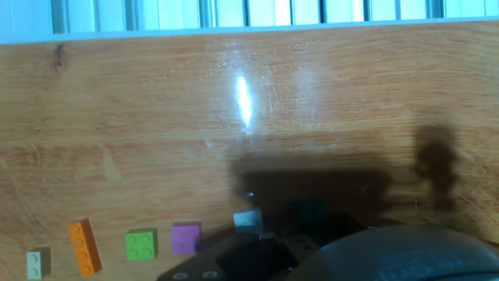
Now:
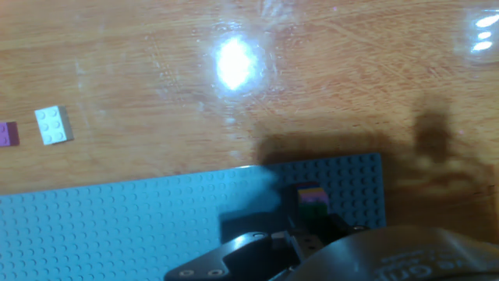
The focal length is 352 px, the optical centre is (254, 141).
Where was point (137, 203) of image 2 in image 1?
out of view
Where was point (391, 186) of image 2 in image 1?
out of view
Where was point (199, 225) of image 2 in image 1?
out of view
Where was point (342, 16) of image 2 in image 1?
out of view
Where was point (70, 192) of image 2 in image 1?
out of view
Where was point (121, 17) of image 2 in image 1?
[333, 111]
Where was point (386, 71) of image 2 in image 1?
out of view
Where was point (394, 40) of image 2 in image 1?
out of view
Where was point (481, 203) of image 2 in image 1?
out of view
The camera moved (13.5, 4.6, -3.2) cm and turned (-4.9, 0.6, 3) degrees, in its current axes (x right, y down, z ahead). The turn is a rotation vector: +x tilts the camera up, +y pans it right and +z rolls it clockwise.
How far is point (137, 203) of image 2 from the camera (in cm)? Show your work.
Same point in image 1: out of view, so can't triangulate
Depth ≈ 25.3 cm
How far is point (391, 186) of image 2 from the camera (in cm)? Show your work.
Same point in image 1: out of view, so can't triangulate
Depth ≈ 25.8 cm
